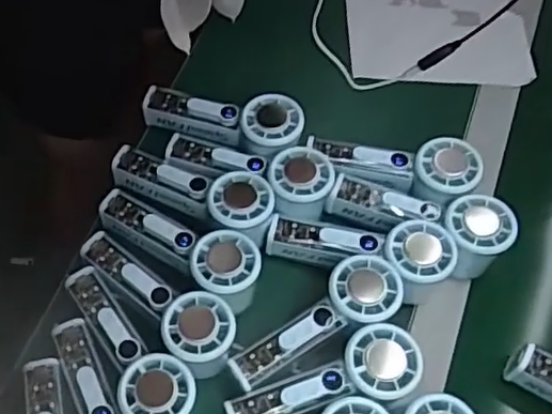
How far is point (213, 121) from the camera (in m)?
0.589
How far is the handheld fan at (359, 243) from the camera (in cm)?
55.4
